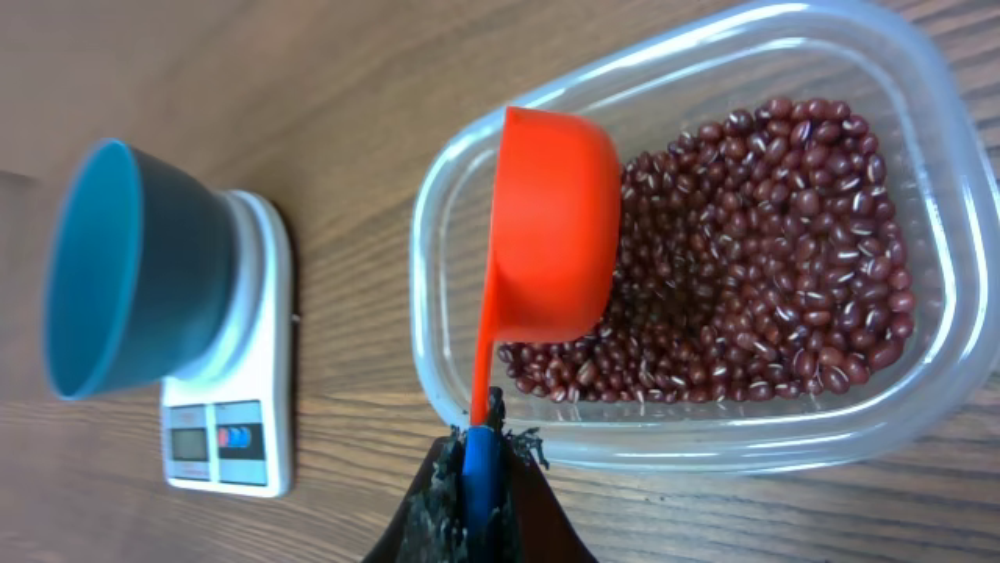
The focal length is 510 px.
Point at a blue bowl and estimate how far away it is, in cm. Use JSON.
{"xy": [141, 274], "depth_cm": 27.5}
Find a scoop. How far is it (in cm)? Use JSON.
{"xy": [557, 200], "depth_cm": 10.9}
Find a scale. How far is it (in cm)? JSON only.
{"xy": [227, 393], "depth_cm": 35.3}
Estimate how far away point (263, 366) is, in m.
0.333
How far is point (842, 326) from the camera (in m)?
0.138
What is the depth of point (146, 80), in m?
0.615
